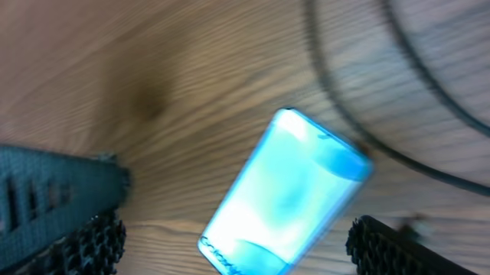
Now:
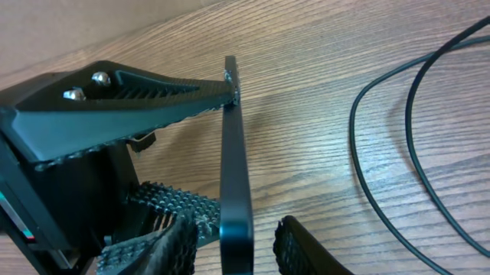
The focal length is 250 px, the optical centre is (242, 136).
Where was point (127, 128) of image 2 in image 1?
moved
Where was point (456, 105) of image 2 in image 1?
out of view
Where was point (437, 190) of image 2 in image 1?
[433, 60]
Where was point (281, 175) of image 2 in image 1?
[234, 79]
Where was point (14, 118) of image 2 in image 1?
moved
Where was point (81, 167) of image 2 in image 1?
moved
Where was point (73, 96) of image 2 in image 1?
moved
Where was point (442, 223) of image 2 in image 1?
[437, 105]
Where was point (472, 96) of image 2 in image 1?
out of view
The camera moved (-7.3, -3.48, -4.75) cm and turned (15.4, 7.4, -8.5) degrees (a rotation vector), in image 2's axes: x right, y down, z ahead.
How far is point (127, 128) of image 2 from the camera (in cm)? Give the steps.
Match in image 1: it moved, so can't triangulate
Depth by eye ≈ 9.2 cm
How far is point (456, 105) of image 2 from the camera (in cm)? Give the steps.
Match in image 1: out of view, so can't triangulate
Depth by eye ≈ 22.7 cm
